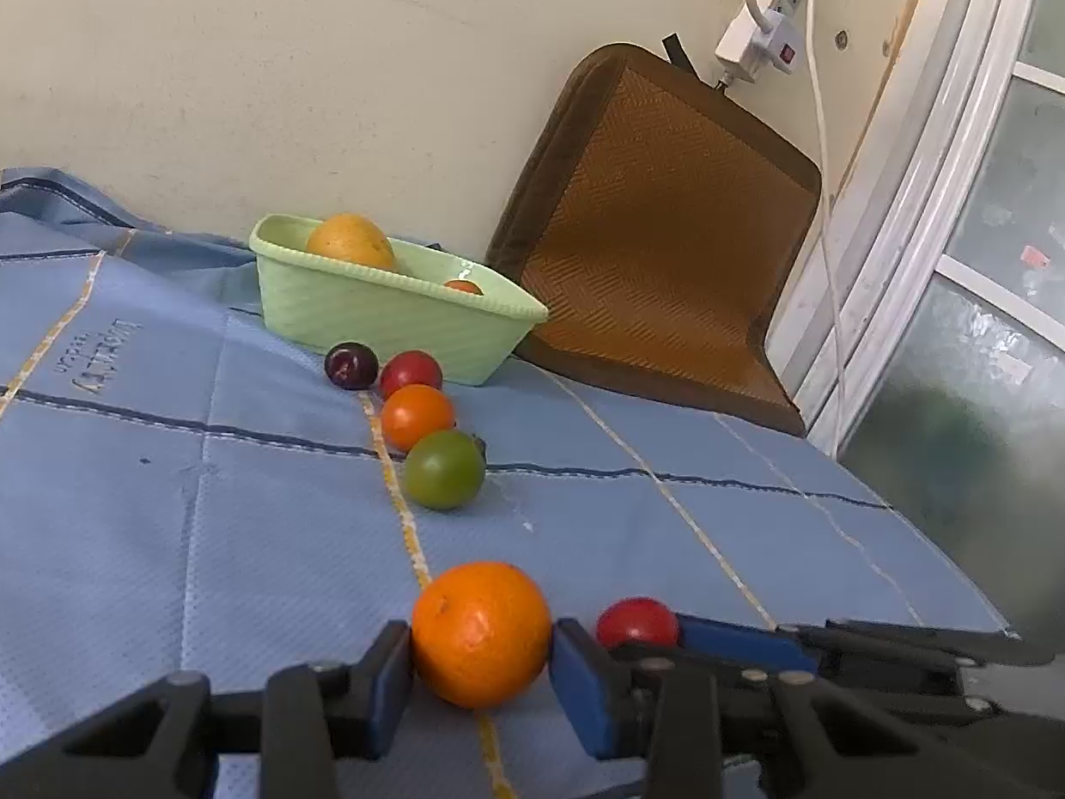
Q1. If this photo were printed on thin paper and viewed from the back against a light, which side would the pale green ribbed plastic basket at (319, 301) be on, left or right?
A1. Right

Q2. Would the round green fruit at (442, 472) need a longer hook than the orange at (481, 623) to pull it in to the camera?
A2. Yes

